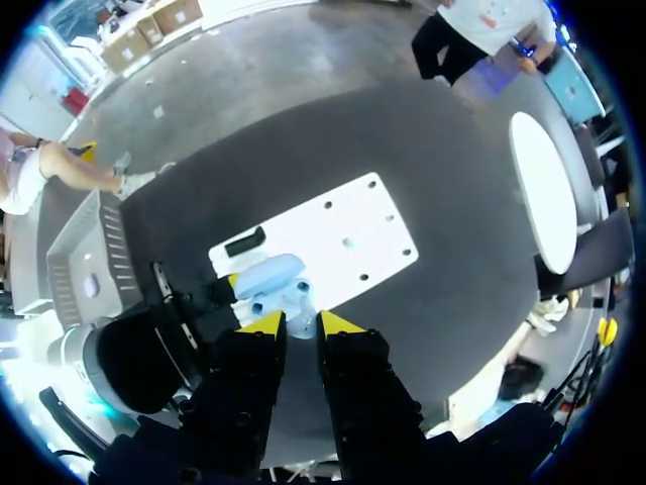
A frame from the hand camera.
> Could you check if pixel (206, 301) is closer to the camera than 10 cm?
nope
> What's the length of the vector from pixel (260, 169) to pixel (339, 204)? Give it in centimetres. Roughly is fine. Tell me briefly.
Looks like 14 cm.
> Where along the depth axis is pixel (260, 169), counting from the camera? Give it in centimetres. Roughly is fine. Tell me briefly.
Approximately 33 cm.
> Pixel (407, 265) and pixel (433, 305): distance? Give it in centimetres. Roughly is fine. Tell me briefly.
9 cm
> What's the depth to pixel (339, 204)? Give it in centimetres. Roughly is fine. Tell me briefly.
Pixel (339, 204) sits about 32 cm away.
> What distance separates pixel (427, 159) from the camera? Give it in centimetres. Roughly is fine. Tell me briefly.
Around 34 cm.
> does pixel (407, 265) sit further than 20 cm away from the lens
yep
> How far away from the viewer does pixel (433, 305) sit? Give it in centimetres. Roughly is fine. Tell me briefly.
Its depth is about 31 cm.
